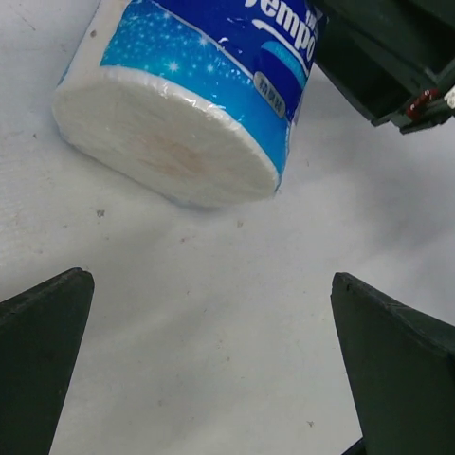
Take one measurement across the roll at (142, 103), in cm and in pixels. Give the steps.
Real size ≈ 10.7 cm
Opposite edges: (53, 103), (300, 103)
Size in pixels = 300 - 53 = 247 px
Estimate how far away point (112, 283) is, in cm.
22.8
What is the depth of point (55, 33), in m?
0.22
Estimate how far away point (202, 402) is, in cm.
25.3
